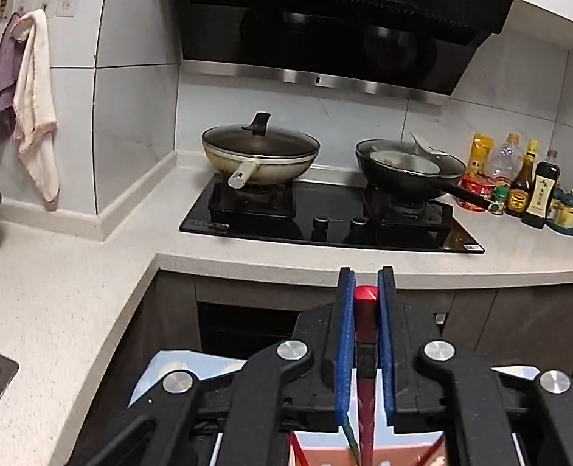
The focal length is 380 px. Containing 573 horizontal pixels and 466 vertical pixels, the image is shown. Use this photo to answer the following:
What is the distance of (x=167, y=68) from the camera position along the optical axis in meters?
1.017

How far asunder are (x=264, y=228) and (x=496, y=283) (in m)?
0.569

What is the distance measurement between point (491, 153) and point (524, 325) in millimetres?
679

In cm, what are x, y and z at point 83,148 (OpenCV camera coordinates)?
(-42.4, -15.0, 67.2)

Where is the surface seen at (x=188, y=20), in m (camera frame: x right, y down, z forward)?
(-0.313, -0.588, 0.934)

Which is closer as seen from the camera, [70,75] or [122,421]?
[122,421]

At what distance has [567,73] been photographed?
106.0cm

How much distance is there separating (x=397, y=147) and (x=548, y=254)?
1.799 ft

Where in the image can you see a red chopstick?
[365, 393]

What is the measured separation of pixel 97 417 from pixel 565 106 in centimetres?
167.6

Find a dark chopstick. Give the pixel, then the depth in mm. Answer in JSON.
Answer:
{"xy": [421, 461], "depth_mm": 301}

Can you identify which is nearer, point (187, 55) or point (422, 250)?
point (422, 250)

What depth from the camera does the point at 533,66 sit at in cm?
108.4

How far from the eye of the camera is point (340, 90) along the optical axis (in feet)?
3.806

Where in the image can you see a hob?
[329,216]

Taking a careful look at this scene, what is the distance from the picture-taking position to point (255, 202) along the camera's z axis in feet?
3.253

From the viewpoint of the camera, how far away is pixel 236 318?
83.5cm

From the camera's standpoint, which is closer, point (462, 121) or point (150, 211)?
point (150, 211)

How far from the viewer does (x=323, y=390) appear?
0.245ft

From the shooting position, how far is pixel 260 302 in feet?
2.650
